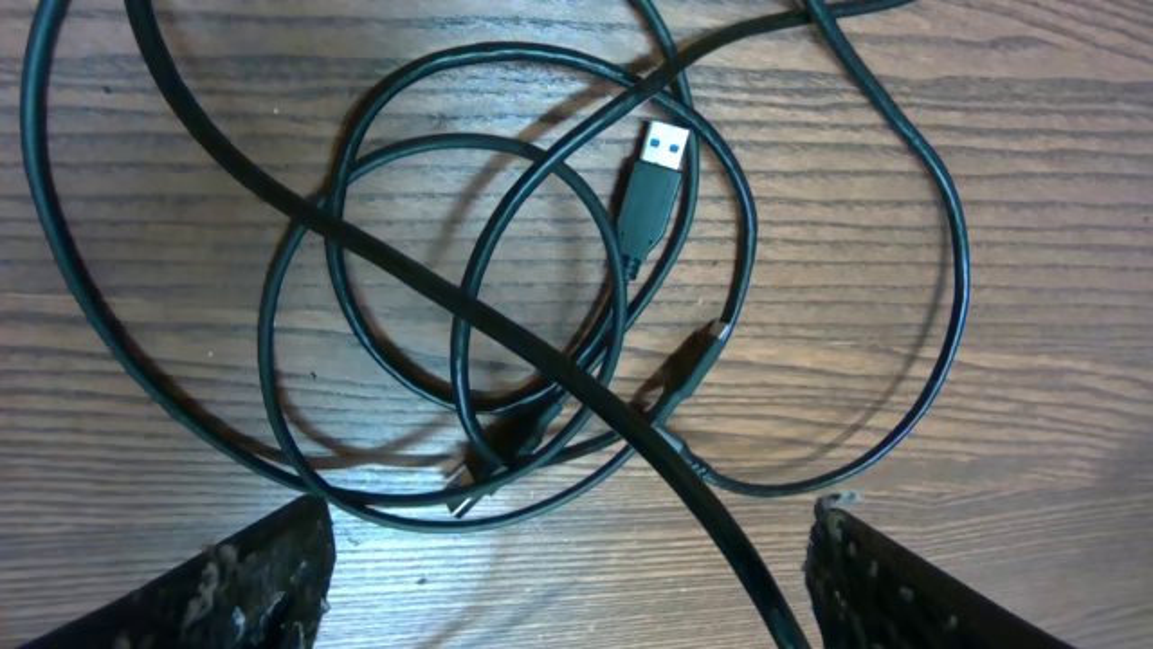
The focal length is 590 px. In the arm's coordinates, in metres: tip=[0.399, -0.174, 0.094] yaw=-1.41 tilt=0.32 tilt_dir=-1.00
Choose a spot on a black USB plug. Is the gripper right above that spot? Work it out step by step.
Black USB plug: pixel (654, 181)
Spot straight below the gripper: (484, 331)
Gap right in the image ~ 0.051 m
Gap up in the image ~ 0.047 m
Image right, in the arm's axes = (cos(yaw), sin(yaw)) = (cos(-1.41), sin(-1.41)) = (0.160, -0.987)
Image up, in the arm's axes = (-sin(yaw), cos(yaw)) = (0.987, 0.160)
Move = gap right * image right + gap up * image up = 0.051 * (0.160, -0.987) + 0.047 * (0.987, 0.160) = (0.055, -0.043) m
Target = tip + move = (0.399, -0.174) + (0.055, -0.043) = (0.454, -0.217) m
Distance to move = sqrt(0.055**2 + (-0.043)**2) = 0.070 m
Lined up (within 0.02 m)? 0.070 >= 0.02, so no
